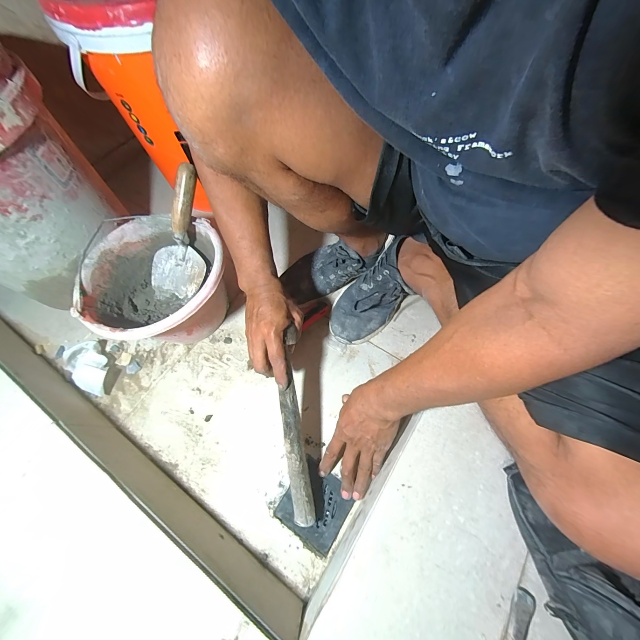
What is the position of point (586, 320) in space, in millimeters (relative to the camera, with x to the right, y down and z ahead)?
(159, 0, 166)

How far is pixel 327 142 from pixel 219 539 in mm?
527

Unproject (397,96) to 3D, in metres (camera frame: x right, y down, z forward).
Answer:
(0.051, -0.149, 0.186)

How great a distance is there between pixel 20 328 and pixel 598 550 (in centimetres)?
95.8

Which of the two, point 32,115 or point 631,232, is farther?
point 32,115

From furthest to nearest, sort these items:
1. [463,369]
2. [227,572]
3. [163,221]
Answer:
[163,221]
[227,572]
[463,369]

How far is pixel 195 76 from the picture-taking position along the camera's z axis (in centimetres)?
18.7

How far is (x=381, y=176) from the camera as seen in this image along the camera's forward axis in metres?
0.289

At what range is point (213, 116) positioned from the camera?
0.680 ft

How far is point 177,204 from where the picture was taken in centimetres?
47.3

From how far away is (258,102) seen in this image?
0.670 feet

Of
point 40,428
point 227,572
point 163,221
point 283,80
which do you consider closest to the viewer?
point 283,80

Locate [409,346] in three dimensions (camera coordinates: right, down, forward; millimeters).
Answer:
(180, 53, 558)

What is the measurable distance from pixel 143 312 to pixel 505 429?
0.601 meters

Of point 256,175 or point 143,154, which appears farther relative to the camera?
point 143,154

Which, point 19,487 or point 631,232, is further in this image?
point 19,487

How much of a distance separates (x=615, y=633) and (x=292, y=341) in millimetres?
440

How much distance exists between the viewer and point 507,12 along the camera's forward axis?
0.448 ft

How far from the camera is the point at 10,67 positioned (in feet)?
1.275

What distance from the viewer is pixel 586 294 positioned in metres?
0.156

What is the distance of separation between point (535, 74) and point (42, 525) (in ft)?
2.073

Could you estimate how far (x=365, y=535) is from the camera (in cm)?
34.0

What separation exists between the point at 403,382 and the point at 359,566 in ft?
0.726
